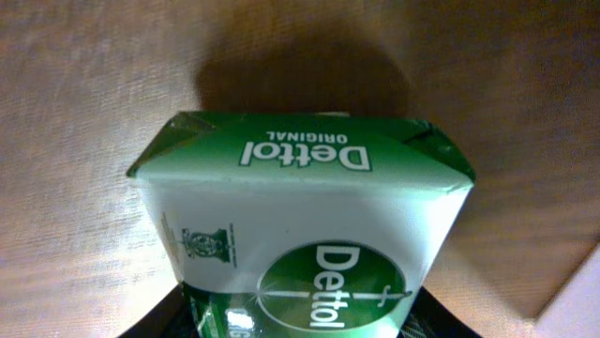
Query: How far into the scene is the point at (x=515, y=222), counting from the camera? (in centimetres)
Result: 8.5
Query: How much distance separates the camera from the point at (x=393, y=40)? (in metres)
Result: 0.058
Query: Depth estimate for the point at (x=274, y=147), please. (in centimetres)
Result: 5.0
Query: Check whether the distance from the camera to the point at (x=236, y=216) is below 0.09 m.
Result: Yep.
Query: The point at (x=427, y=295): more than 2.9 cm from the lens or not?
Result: Yep.
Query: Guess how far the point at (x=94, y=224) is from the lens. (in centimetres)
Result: 9.4
